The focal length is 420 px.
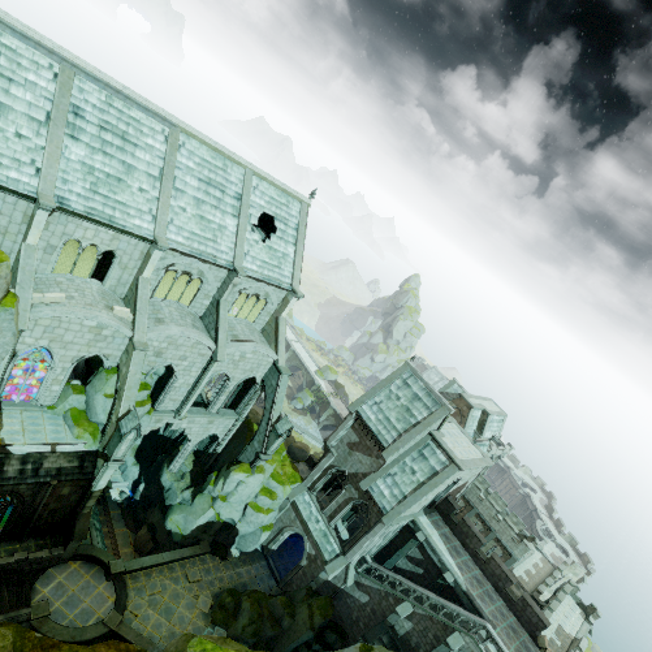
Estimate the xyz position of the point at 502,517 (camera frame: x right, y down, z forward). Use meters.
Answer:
(22.15, 24.07, 50.66)

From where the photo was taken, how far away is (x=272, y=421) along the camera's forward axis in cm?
3271

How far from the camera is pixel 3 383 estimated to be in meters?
22.6

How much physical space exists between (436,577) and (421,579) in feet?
4.59

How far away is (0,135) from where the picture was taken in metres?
20.1

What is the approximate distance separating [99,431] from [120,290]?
350 inches

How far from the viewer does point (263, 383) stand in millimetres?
34032

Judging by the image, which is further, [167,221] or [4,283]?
[167,221]

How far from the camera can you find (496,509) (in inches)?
1897

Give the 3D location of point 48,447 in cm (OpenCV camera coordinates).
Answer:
(-1589, 700, 2335)

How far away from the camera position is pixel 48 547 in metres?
25.6

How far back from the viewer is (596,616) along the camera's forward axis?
43.0 m

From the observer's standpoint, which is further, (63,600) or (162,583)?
(162,583)

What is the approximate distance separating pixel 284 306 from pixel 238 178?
10.0m

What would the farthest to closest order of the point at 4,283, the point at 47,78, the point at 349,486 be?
the point at 349,486 > the point at 47,78 > the point at 4,283

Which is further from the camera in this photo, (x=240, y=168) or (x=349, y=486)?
(x=349, y=486)

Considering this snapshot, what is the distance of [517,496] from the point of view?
7714cm

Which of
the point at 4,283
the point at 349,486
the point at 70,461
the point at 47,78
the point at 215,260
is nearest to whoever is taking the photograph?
the point at 4,283

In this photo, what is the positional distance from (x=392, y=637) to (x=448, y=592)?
201 inches

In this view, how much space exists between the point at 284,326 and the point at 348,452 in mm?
11686

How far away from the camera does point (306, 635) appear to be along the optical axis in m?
29.1

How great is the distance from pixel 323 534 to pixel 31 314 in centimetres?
2599

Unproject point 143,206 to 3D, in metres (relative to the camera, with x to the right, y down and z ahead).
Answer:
(-10.80, -6.99, 25.18)
